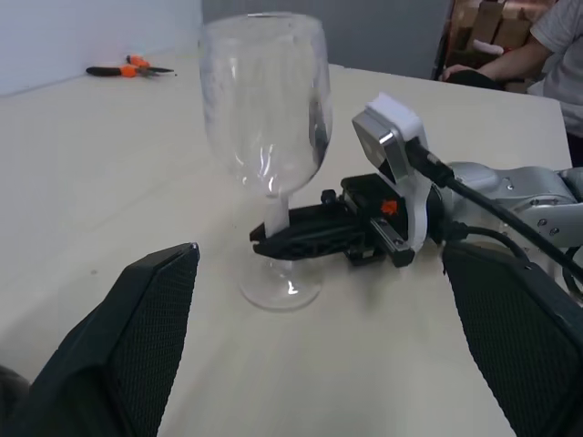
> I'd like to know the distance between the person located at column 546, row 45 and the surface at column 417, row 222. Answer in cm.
109.2
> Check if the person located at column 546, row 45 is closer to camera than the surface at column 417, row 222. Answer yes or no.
No.
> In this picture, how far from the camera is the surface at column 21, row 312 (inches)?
9.8
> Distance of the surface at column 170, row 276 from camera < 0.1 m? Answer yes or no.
Yes.
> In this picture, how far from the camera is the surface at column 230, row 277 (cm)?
27.5
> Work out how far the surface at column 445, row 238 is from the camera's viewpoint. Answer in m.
0.258
